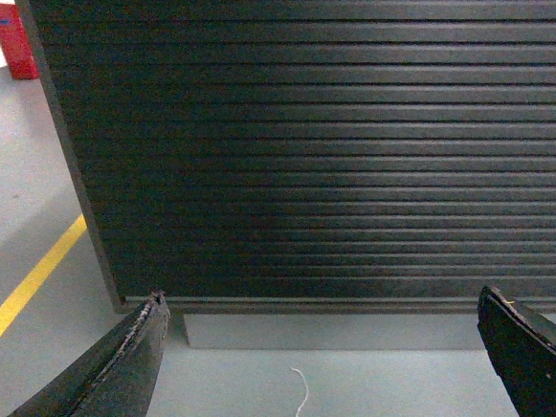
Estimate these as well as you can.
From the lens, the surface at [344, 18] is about 432 mm away.
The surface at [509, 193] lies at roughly 528 mm from the camera.
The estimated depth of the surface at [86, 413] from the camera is 67 mm.
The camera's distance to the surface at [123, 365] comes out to 78 mm.
